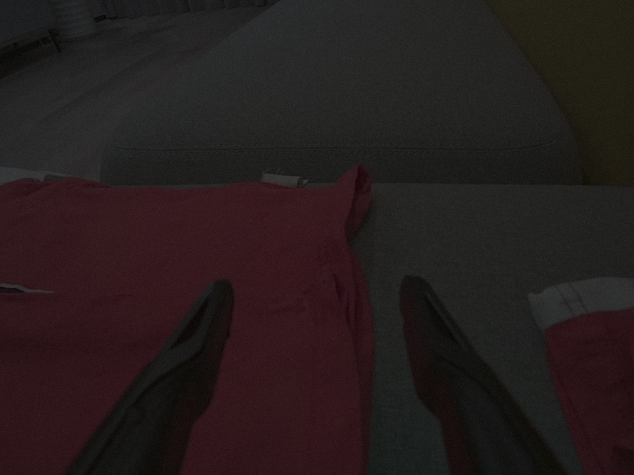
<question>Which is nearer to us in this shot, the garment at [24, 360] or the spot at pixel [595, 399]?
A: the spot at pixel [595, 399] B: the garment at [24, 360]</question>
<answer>A: the spot at pixel [595, 399]</answer>
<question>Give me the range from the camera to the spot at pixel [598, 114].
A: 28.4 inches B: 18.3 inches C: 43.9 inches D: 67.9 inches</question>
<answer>B: 18.3 inches</answer>
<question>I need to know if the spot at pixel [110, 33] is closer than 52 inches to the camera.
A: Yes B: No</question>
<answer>B: No</answer>
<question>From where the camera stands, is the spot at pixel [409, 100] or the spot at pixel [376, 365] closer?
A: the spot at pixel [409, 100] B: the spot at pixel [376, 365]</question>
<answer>B: the spot at pixel [376, 365]</answer>
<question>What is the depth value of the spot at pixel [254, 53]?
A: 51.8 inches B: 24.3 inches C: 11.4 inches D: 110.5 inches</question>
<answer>B: 24.3 inches</answer>
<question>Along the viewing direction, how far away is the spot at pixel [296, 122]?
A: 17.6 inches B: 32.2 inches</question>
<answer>A: 17.6 inches</answer>
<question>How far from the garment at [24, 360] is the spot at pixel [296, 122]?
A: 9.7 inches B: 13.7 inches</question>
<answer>B: 13.7 inches</answer>
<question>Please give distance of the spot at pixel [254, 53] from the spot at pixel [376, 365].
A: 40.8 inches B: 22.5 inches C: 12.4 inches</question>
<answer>B: 22.5 inches</answer>
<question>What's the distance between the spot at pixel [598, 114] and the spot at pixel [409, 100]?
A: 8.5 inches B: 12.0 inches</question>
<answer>A: 8.5 inches</answer>
